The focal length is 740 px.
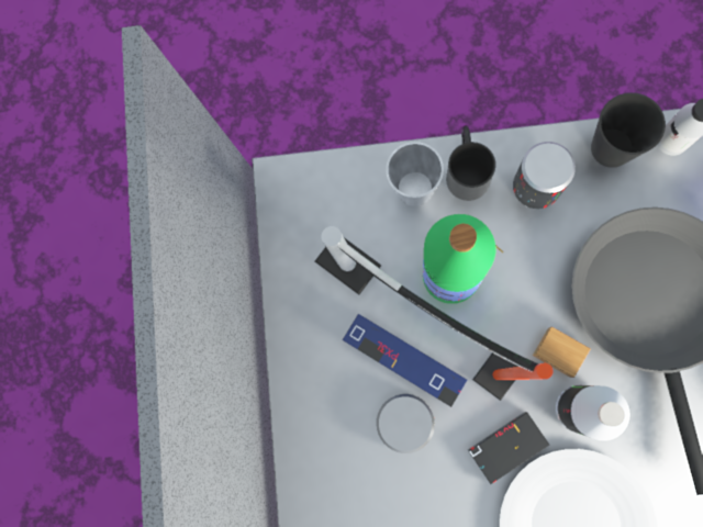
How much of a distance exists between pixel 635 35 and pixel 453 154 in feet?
3.438

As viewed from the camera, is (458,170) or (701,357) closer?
(701,357)

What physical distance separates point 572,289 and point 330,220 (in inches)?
15.02

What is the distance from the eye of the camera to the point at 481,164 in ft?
3.807

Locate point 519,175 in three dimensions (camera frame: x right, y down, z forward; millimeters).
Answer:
(243, -128, 1080)

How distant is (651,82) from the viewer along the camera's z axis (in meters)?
1.847

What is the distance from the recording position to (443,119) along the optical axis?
6.167ft

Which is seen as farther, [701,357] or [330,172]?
[330,172]

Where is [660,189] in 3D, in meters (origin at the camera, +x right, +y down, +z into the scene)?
(0.471, -0.113, 1.134)

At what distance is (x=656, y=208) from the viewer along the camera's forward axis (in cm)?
108.5

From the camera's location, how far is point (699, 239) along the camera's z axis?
1.096 meters

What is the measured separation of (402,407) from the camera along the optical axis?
1.083 m

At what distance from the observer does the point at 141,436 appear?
2.311ft

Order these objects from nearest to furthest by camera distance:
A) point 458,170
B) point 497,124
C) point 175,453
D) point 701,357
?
point 175,453
point 701,357
point 458,170
point 497,124

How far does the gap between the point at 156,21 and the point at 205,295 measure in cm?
132.6

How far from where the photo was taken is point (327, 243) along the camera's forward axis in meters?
0.932

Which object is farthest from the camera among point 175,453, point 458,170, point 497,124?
point 497,124

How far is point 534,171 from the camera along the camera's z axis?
3.424 ft

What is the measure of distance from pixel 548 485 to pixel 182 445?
0.569m

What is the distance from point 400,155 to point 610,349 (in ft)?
1.355

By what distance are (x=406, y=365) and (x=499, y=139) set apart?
0.382 meters

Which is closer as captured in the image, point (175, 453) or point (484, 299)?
point (175, 453)

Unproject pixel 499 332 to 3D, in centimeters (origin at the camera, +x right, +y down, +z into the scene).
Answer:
(22.3, 10.3, 112.2)
